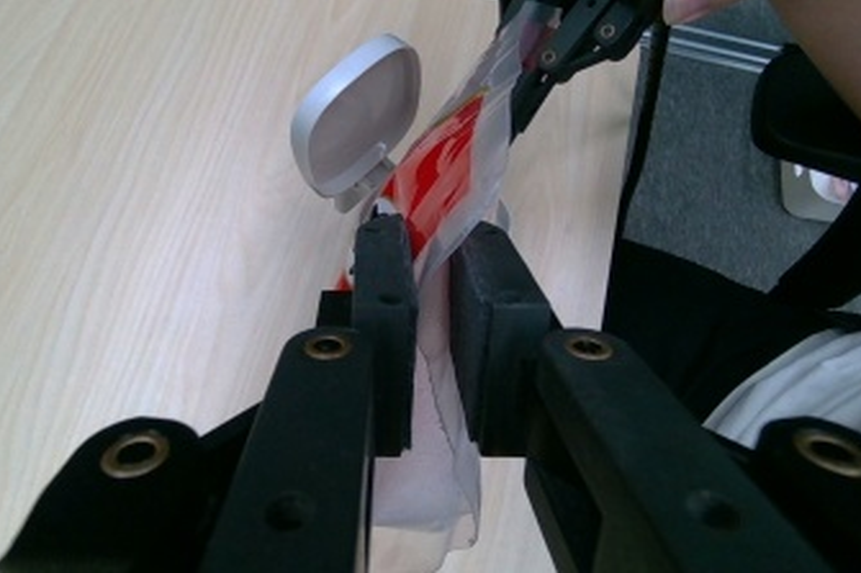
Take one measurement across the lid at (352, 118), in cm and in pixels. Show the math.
Actual span ≈ 7.5 cm
Edge pixels: (301, 170), (417, 54)
Apparent span = √((417 - 301)² + (170 - 54)²) = 164 px
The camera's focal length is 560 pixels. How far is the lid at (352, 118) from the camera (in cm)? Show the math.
Distance from the camera = focal length × actual span / apparent span = 560 × 7.5 / 164 = 25.6 cm
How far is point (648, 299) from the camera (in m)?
0.47
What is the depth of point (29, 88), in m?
0.45
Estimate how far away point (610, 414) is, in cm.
6.4
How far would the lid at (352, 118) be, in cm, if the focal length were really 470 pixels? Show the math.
Distance from the camera = focal length × actual span / apparent span = 470 × 7.5 / 164 = 21.5 cm
